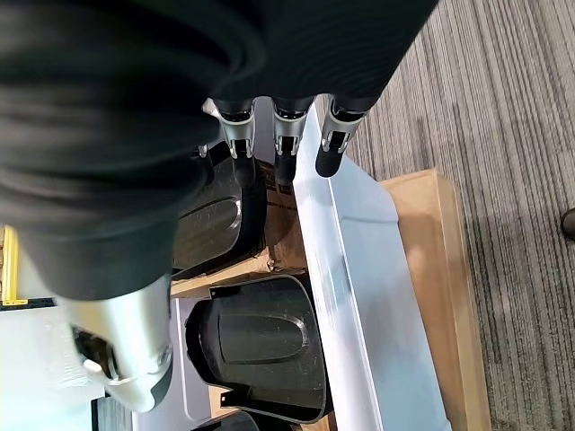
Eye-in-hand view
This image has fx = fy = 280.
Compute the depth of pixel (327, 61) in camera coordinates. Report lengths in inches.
2.4 in.

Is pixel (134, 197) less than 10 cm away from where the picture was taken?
yes

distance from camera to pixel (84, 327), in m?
It's roughly 0.074 m from the lens.

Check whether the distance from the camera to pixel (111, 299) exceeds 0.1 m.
no

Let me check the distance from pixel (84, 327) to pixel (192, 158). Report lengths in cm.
Looks like 5.3 cm.

